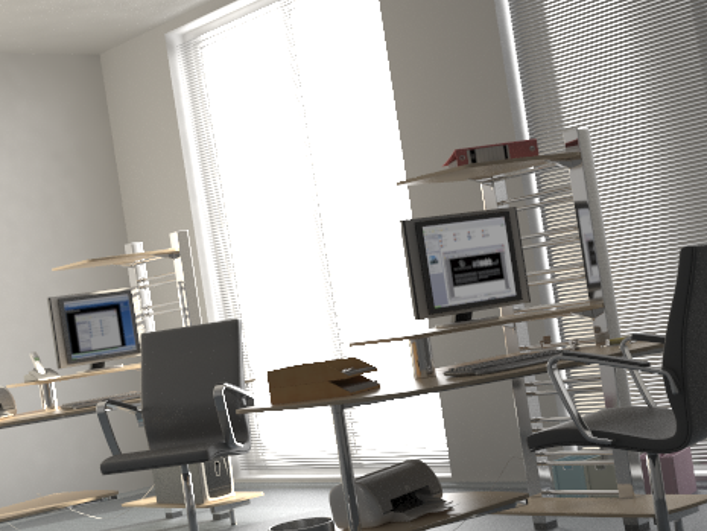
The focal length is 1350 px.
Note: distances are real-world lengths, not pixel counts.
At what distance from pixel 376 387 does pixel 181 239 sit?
9.57 feet

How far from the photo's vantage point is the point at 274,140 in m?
8.23

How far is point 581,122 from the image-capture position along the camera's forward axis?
248 inches

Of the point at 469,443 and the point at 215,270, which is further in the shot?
the point at 215,270

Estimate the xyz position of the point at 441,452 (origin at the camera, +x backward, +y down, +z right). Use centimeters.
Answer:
(-736, 102, 48)

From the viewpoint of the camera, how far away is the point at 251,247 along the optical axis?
8.51m

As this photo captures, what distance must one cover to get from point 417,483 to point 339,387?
0.51m

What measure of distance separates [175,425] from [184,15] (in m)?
3.33

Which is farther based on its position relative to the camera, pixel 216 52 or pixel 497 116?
pixel 216 52

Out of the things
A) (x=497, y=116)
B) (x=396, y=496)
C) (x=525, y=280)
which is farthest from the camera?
(x=497, y=116)

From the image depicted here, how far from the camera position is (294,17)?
7.83 m

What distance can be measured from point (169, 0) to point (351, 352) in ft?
7.79

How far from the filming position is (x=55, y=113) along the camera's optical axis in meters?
9.00

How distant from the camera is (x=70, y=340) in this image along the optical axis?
278 inches

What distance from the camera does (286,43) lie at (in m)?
8.02

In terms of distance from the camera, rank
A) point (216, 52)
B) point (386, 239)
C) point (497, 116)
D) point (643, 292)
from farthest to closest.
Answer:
point (216, 52) → point (386, 239) → point (497, 116) → point (643, 292)

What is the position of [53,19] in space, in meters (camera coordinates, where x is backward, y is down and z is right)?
(-8.11, -1.47, -1.79)

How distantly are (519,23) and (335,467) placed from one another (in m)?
2.87

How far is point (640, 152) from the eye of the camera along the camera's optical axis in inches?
239

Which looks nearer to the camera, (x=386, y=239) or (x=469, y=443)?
(x=469, y=443)

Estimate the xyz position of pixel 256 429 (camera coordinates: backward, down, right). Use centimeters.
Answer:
(-849, 103, -61)

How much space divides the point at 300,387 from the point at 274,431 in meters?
4.07

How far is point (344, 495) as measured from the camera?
4413mm
